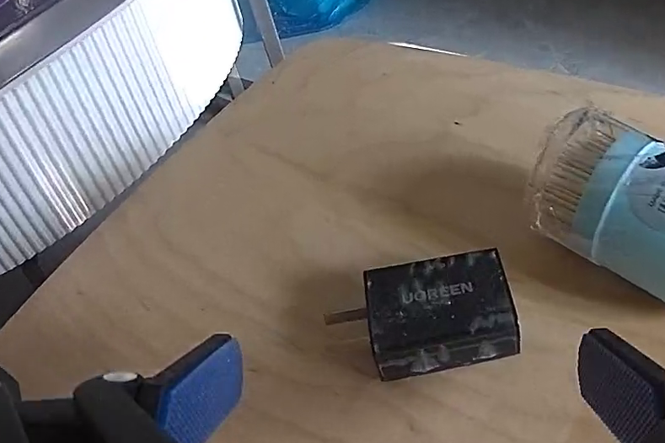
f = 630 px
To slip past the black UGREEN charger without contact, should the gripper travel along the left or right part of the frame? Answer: Left.
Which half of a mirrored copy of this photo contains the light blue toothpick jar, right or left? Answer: Left.
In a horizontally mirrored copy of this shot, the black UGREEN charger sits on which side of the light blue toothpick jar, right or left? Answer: Right.
